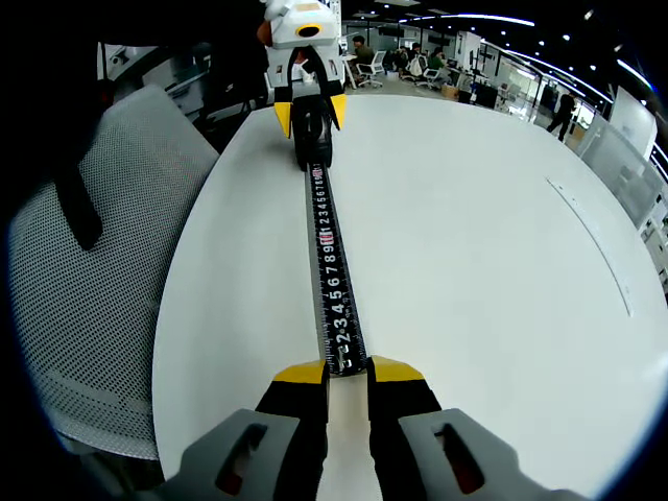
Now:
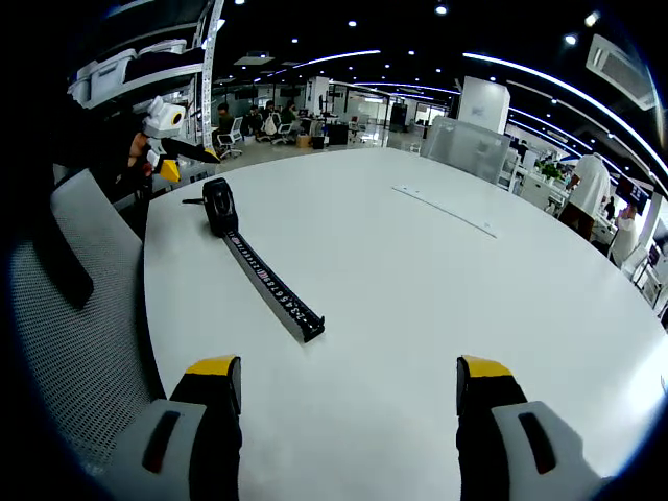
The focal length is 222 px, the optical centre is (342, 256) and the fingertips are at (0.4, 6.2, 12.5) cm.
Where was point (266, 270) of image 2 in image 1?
[335, 233]
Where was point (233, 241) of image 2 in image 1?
[313, 179]
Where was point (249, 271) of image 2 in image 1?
[311, 227]
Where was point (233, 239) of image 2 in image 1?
[315, 176]
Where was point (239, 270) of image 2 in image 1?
[304, 221]
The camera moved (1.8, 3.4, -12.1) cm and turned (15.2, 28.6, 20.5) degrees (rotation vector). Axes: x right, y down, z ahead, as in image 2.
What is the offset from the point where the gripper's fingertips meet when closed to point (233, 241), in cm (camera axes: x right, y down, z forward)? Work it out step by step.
In image 1: (313, 179)
Lens distortion: too large to triangulate
Estimated depth ≈ 30.5 cm
Right of the camera ≈ -16.6 cm
Down from the camera ≈ -2.2 cm
From the fingertips = (right, down, depth) − fingertips = (-16.6, -2.2, 30.5) − (0.4, 6.2, 12.5) = (-17.0, -8.4, 18.0) cm
Would the fingertips close on that exact spot? no
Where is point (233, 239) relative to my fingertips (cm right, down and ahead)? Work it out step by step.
In image 1: (315, 176)
Lens distortion: too large to triangulate
Estimated depth ≈ 31.1 cm
Right of the camera ≈ -16.9 cm
Down from the camera ≈ -2.6 cm
From the fingertips = (right, down, depth) − fingertips = (-16.9, -2.6, 31.1) − (0.4, 6.2, 12.5) = (-17.3, -8.8, 18.6) cm
Would the fingertips close on that exact spot? no
